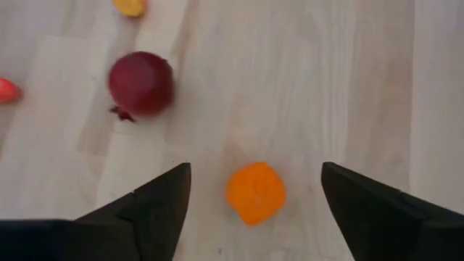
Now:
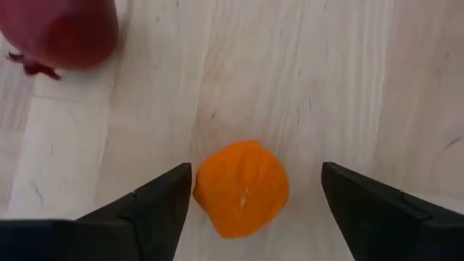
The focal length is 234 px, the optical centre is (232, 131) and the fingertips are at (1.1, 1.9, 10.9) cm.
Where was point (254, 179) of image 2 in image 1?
[263, 187]
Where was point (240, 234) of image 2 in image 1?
[255, 221]
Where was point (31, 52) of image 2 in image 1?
[127, 107]
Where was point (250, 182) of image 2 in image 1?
[261, 189]
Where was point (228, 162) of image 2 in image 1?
[246, 177]
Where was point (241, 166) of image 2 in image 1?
[255, 179]
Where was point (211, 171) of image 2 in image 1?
[236, 182]
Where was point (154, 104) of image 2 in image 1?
[195, 138]
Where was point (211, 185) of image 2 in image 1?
[236, 191]
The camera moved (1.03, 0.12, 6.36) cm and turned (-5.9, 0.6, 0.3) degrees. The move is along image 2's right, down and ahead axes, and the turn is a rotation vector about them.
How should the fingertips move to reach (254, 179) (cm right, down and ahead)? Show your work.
Match in image 1: (263, 187)
Lens distortion: small
Corrected for the turn = (263, 187) rotated by (5.9, -0.6, -0.3) degrees = (260, 162)
Parallax in y = 162 - 179 = -17 px
Pixels from centre = 162 - 131 = 31 px
Depth = (focal length * move down - pixels from centre * move ahead) / parallax = (234 * 0.12 - 31 * 6.36) / (-17) = (28.08 - 197.16) / (-17) = -169.08 / (-17) = 9.9 cm
Right of the camera = (x - centre x) * depth / focal length = (254 - 232) * 9.9 / 234 = 0.9 cm
Down from the camera = (y - centre y) * depth / focal length = (179 - 131) * 9.9 / 234 = 2.0 cm
From the fingertips = (right, down, depth) - fingertips = (0.9, 2.0, 9.9) - (1.1, 1.9, 10.9) = (-0.2, 0.1, -1.0) cm
Between the fingers? yes
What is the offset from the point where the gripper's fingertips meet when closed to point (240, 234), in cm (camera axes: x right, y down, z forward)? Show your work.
Match in image 1: (255, 221)
Lens distortion: small
Corrected for the turn = (255, 221) rotated by (5.9, -0.6, -0.3) degrees = (252, 194)
Parallax in y = 194 - 234 = -40 px
Pixels from centre = 194 - 131 = 63 px
Depth = (focal length * move down - pixels from centre * move ahead) / parallax = (234 * 0.12 - 63 * 6.36) / (-40) = (28.08 - 400.68) / (-40) = -372.6 / (-40) = 9.3 cm
Right of the camera = (x - centre x) * depth / focal length = (240 - 232) * 9.3 / 234 = 0.3 cm
Down from the camera = (y - centre y) * depth / focal length = (234 - 131) * 9.3 / 234 = 4.1 cm
From the fingertips = (right, down, depth) - fingertips = (0.3, 4.1, 9.3) - (1.1, 1.9, 10.9) = (-0.8, 2.2, -1.6) cm
Between the fingers? maybe
